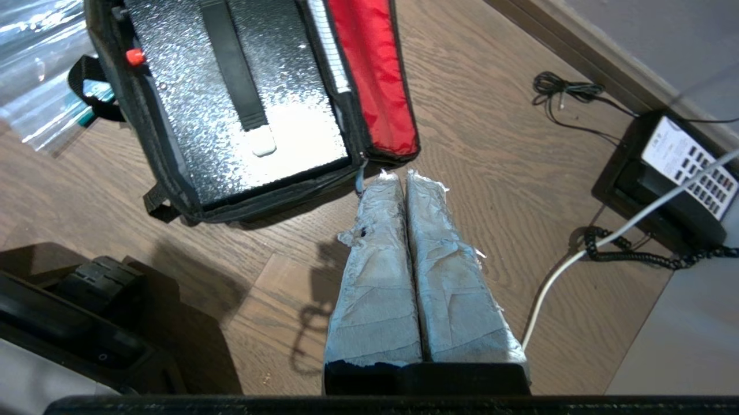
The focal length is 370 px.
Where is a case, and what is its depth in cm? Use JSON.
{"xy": [190, 121], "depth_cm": 38.3}
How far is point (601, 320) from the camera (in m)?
0.645
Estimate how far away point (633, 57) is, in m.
0.529
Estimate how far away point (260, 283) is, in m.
0.560
